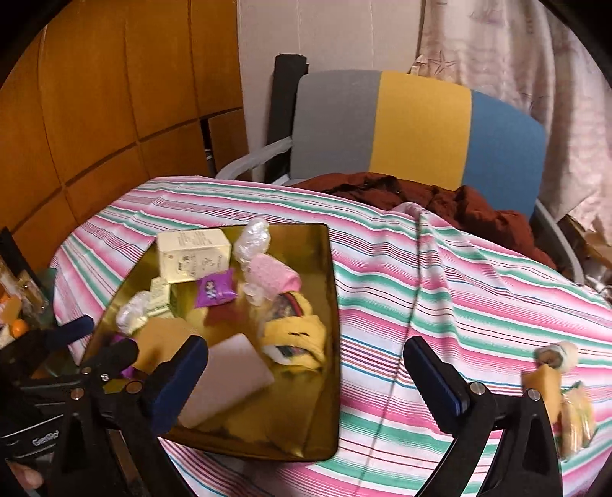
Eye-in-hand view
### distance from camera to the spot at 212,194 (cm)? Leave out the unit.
53.8

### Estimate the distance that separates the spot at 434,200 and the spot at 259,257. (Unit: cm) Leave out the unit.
65.4

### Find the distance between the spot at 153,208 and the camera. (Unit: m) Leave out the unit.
0.523

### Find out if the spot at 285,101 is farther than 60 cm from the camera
yes

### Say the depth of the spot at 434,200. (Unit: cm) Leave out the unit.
67.7

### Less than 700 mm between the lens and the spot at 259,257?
yes

